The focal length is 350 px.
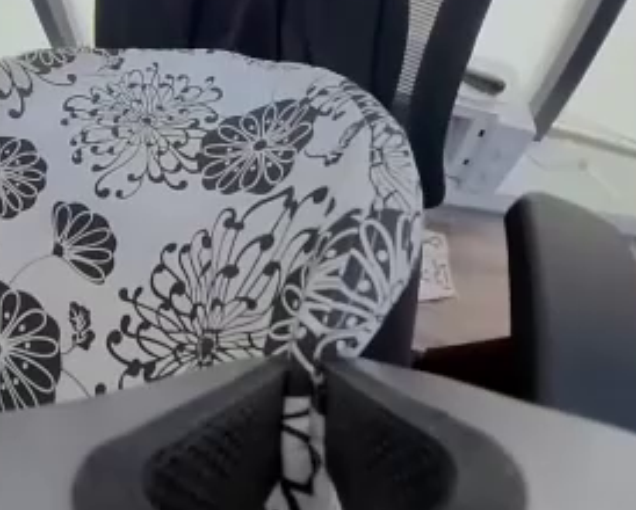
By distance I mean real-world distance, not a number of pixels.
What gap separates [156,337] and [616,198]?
127.2cm

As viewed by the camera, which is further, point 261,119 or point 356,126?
point 261,119

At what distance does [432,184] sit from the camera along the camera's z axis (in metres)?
0.35

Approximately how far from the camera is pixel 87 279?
16.2cm

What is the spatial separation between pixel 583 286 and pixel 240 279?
15.0 centimetres

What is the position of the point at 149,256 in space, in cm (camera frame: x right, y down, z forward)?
(-8.3, 0.3, 16.5)

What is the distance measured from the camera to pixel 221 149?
0.586 ft

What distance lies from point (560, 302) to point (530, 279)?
1.7cm

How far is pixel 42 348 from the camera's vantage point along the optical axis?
0.15 metres

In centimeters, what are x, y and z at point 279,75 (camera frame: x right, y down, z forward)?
(-2.2, -10.3, 18.3)

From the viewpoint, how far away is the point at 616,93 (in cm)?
81.6

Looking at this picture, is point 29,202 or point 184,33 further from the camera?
point 184,33

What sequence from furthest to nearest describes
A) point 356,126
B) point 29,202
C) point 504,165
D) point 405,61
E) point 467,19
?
point 504,165 → point 405,61 → point 467,19 → point 29,202 → point 356,126

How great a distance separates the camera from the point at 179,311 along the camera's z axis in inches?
6.27

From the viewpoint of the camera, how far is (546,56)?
0.76 m

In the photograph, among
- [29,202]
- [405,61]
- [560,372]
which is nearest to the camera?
[560,372]

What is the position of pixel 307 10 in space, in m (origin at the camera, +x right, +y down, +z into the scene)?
(-0.008, -0.202, 0.245)

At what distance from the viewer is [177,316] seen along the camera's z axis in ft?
0.52

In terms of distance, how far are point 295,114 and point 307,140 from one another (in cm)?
2.1

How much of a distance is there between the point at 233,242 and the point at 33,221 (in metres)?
0.13

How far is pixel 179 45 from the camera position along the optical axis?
295mm

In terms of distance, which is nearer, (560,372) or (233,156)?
(560,372)

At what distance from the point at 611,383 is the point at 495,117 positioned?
0.69 metres
